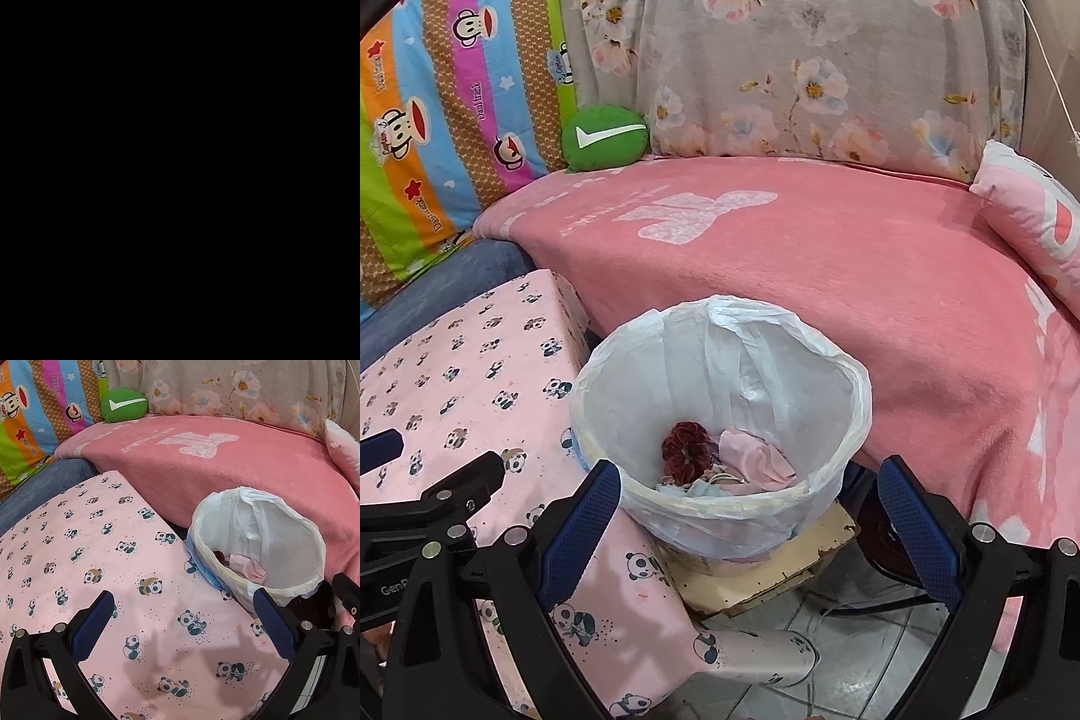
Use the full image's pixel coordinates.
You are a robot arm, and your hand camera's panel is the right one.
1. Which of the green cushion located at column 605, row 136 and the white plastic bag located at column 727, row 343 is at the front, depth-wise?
The closer one is the white plastic bag.
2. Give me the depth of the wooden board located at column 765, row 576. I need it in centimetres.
About 37.4 centimetres.
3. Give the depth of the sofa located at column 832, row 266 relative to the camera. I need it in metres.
Its depth is about 0.376 metres.
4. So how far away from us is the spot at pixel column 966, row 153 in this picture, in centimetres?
Close to 55.9 centimetres.
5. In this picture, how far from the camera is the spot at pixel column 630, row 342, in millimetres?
Looks like 333 millimetres.
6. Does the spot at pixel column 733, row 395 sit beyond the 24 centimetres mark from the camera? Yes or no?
yes
